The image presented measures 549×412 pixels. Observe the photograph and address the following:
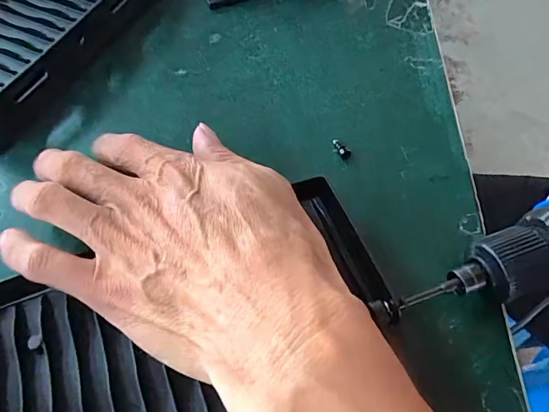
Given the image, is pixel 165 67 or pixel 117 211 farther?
pixel 165 67

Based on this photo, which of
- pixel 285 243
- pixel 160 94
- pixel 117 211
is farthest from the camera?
pixel 160 94

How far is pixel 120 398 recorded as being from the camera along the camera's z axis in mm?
174

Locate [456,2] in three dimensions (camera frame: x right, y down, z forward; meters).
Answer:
(0.710, -0.794, 1.632)

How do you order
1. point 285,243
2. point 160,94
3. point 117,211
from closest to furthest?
point 285,243 → point 117,211 → point 160,94

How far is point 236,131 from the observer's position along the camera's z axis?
0.876ft

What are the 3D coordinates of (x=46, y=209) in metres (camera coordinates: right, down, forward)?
(-0.098, 0.001, 0.180)

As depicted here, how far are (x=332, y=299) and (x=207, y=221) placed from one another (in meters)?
0.057

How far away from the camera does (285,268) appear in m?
0.145

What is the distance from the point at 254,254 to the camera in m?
0.149

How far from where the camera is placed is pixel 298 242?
0.512 ft

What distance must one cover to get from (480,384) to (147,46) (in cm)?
29.2

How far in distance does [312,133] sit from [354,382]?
173 millimetres

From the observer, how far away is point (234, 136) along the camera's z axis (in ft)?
0.870

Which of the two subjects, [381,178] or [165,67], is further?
[165,67]

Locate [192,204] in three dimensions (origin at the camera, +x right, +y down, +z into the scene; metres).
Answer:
(-0.033, -0.001, 0.168)

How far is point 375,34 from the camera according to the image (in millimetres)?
309

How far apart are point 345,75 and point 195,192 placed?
0.161m

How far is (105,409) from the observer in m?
0.171

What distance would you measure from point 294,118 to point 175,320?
16.0 cm

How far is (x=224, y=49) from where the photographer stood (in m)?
0.302

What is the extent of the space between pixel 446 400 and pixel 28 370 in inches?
7.16

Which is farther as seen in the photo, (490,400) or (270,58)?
(270,58)
